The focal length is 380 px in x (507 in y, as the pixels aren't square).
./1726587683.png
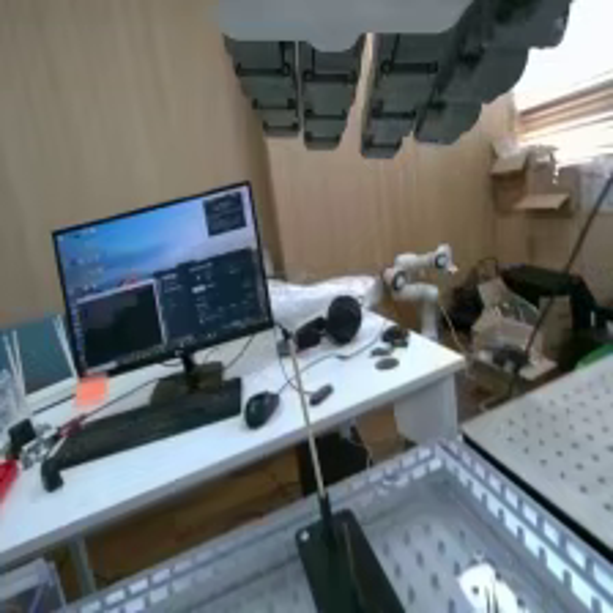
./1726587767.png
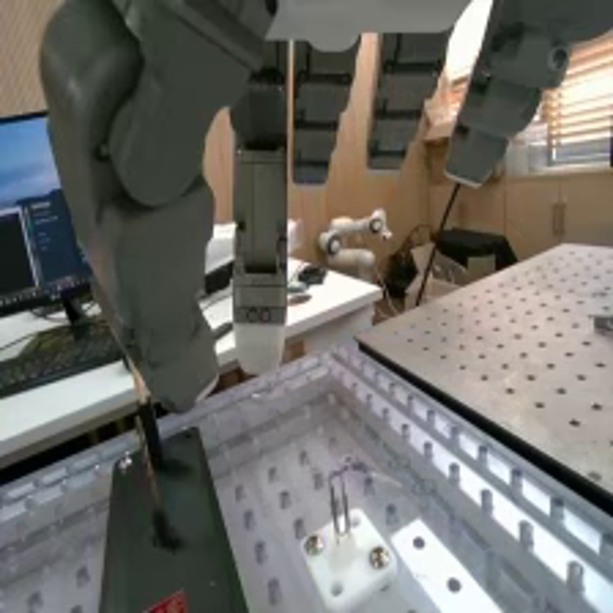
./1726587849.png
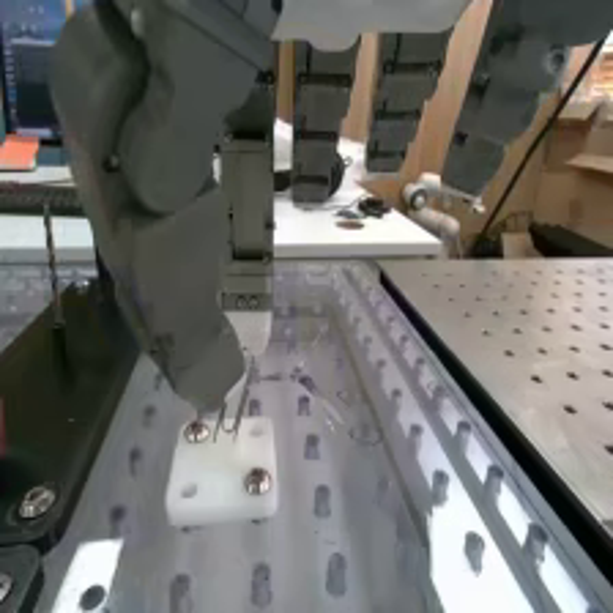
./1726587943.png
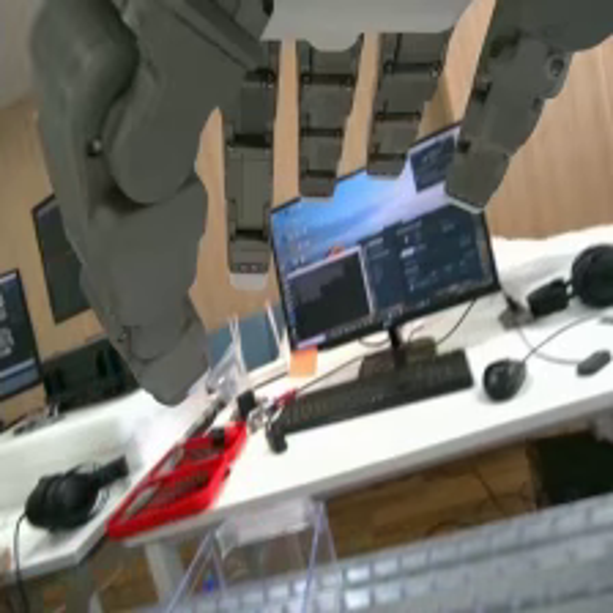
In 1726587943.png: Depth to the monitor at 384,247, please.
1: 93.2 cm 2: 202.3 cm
1
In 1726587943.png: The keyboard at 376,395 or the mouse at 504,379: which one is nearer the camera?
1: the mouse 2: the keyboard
1
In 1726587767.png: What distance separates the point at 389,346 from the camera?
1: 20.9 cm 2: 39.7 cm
2
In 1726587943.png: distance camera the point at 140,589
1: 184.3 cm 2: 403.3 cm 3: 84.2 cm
1
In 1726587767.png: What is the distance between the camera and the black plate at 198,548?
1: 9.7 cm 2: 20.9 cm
2
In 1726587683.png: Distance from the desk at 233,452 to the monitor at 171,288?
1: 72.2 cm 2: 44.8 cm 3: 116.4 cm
2
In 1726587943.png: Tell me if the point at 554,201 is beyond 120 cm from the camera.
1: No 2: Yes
2
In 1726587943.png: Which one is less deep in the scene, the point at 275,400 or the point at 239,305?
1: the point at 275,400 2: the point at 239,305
1
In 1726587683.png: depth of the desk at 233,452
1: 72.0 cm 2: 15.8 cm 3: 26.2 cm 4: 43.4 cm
1
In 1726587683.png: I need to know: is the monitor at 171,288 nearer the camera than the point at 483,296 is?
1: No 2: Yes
2
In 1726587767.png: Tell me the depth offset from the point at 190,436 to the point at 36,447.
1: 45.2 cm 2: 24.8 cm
2
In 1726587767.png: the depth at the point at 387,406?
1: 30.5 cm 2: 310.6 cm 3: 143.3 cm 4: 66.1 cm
1
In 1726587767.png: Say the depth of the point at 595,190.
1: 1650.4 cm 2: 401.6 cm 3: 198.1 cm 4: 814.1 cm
3
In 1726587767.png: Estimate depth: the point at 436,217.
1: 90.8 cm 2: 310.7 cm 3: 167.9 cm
2
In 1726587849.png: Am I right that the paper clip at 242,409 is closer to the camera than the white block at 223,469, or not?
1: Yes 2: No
2
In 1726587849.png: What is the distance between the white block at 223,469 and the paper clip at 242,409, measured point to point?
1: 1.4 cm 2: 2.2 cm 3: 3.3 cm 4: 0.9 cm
3
